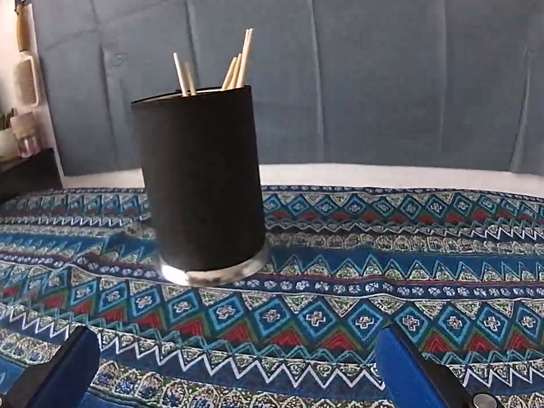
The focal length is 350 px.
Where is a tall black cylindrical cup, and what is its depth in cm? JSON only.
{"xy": [197, 142], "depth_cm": 27.0}
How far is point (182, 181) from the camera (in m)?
0.285
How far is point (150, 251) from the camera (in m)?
0.386
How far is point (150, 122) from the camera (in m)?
0.270
